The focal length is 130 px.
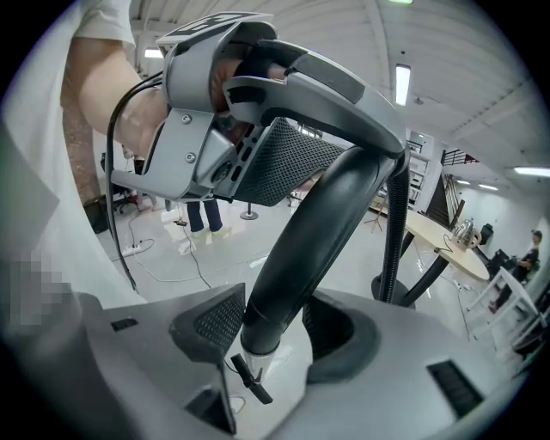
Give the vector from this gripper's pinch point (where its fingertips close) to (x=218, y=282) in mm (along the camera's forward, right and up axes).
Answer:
(851, -420, -398)

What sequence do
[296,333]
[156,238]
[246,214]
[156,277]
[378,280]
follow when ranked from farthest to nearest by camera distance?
[246,214], [156,238], [378,280], [156,277], [296,333]

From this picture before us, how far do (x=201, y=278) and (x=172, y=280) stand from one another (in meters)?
0.26

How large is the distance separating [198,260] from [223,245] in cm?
31.6

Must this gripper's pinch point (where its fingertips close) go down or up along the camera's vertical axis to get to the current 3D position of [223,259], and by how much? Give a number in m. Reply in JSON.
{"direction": "down", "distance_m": 0.262}

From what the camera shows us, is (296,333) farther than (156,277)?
No

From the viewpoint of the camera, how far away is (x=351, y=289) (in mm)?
1014

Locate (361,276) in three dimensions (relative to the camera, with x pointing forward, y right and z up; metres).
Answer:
(1.150, 0.917, -0.520)

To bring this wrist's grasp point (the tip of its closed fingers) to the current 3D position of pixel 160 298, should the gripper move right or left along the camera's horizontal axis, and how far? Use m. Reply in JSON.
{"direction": "left", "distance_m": 0.832}

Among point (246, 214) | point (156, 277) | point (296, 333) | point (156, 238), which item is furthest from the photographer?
point (246, 214)

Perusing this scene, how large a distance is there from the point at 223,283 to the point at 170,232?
1.07 metres

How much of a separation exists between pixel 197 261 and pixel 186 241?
1.250ft

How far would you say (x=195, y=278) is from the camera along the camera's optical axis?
0.95 metres

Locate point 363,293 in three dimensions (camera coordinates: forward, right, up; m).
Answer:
(0.972, 0.834, -0.616)

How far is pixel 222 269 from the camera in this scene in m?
1.07

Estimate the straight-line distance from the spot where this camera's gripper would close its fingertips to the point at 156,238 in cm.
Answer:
181.6

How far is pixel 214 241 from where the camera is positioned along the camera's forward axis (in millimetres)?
1387

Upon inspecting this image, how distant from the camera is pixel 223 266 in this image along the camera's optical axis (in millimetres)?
1097

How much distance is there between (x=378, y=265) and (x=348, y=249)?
0.43m

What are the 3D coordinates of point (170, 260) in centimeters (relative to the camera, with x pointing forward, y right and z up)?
(105.0, -97.3, -33.5)

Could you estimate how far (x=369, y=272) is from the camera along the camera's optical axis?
1.20 meters

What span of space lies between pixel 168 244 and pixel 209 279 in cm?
72.5

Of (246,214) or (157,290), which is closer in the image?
(157,290)

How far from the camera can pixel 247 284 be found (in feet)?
3.19

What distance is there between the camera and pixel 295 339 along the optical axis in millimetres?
661

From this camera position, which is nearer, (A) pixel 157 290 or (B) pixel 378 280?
(A) pixel 157 290

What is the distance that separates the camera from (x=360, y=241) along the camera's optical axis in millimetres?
1720
